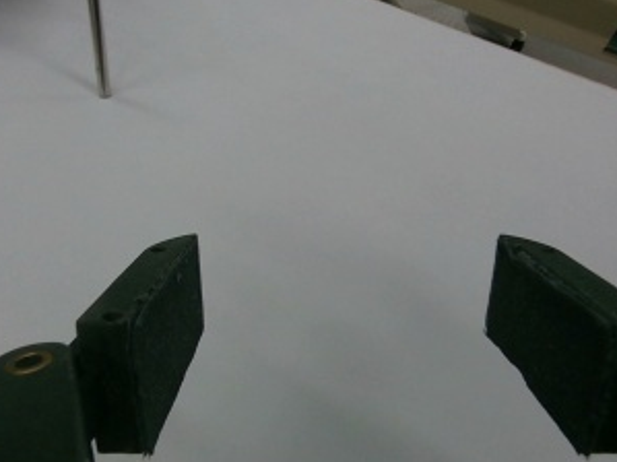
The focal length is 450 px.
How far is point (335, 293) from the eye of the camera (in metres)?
0.174

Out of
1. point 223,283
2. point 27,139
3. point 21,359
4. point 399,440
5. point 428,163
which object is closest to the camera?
point 21,359

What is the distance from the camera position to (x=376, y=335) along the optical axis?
0.540 feet

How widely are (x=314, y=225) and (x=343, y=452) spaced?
0.094 m

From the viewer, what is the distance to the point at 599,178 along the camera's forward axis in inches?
10.42

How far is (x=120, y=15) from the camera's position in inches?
11.60

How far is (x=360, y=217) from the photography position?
0.205m

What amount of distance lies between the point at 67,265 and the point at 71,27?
7.32 inches

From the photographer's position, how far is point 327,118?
255 millimetres

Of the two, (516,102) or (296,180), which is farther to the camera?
(516,102)

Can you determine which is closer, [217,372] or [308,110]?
[217,372]

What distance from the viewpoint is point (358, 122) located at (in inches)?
10.17

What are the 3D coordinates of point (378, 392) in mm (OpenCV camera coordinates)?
(24, 54, 149)

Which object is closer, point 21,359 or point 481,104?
point 21,359

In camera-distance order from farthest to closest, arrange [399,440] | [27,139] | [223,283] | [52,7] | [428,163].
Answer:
[52,7], [428,163], [27,139], [223,283], [399,440]

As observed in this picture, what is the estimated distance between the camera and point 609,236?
229 millimetres

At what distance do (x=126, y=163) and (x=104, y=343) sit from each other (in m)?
0.154

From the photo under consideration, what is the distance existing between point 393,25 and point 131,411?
36.4 cm

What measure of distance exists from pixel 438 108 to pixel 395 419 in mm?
206

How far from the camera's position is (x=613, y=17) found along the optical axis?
107.8cm

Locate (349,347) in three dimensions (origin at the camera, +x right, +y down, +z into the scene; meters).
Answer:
(0.015, 0.041, 0.159)

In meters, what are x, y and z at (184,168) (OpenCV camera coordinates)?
(-0.057, -0.029, 0.207)

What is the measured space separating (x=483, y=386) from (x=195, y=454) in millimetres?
100
